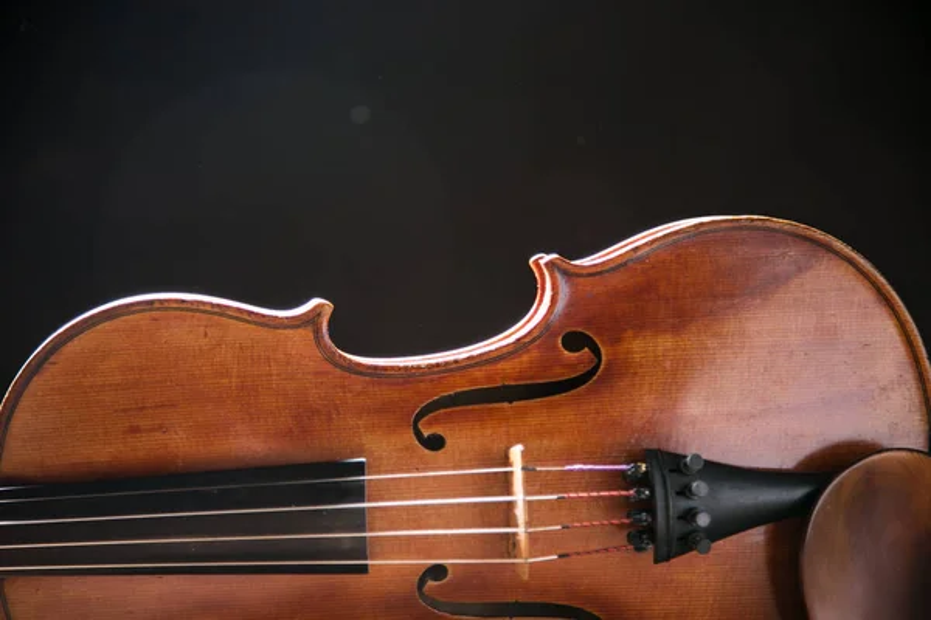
i need the depth for the black tailpiece at x=717, y=501
Answer in centimeters. A rough figure will do. Format: JSON
=> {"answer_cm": 36}
Which is physically bigger? the violin bridge at x=519, y=513 or the f-hole at x=509, y=391
Format: JSON
=> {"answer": "f-hole"}
Depth estimate for the f-hole at x=509, y=391, please. Answer in centimeters. A rough figure will do. Format: JSON
=> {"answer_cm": 38}
